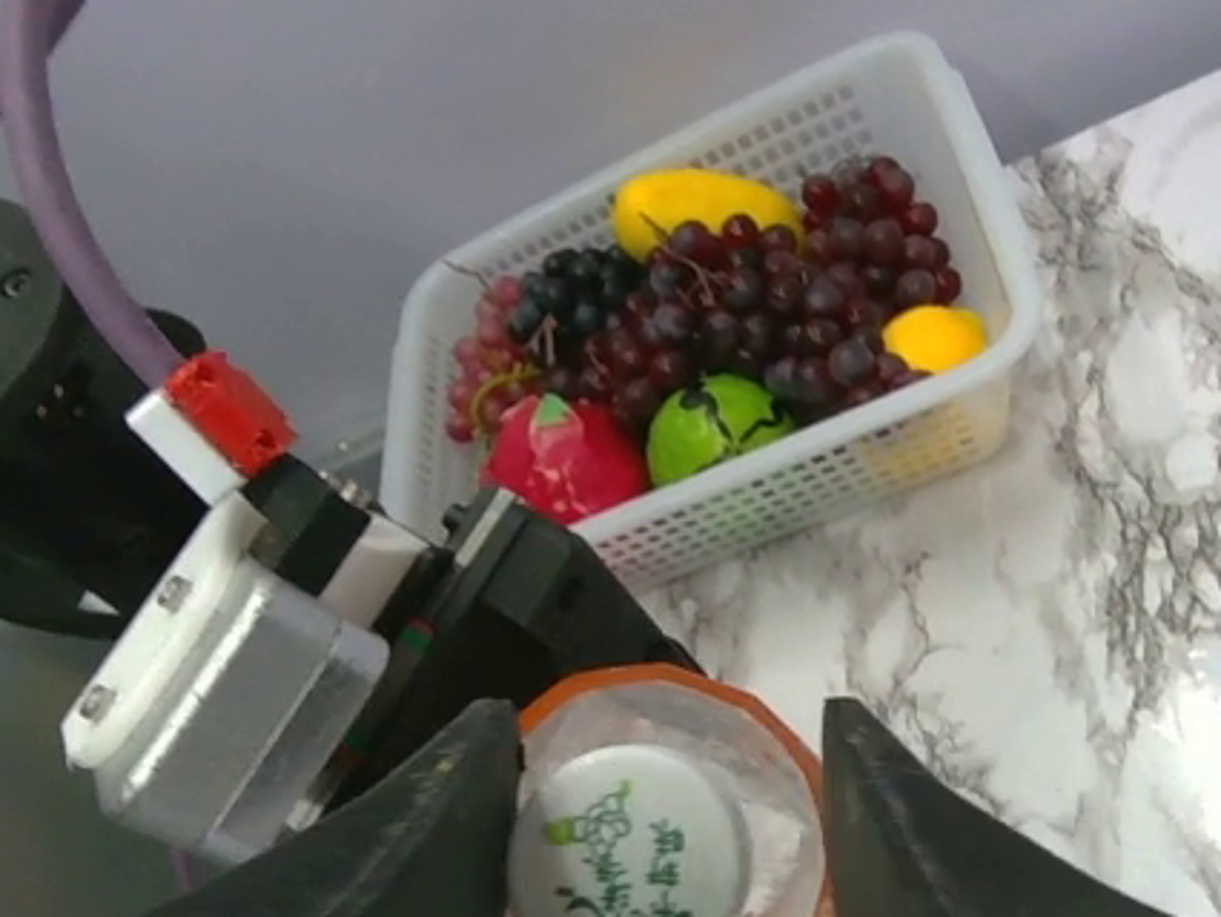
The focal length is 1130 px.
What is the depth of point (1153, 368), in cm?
55.5
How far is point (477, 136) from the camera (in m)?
0.665
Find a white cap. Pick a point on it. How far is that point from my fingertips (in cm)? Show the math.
Where the fingertips would meet: at (669, 725), depth ≈ 14.9 cm
White cap: at (629, 843), depth ≈ 13.6 cm
Ahead = object depth - fingertip depth = 13.6 - 14.9 = -1.3 cm
Right of the fingertips ≈ -0.4 cm
Down from the fingertips ≈ 1.3 cm
Total distance = √(ahead² + right² + down²) = √((-1.3)² + (-0.4)² + 1.3²) = 1.9 cm
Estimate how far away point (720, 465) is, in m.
0.505
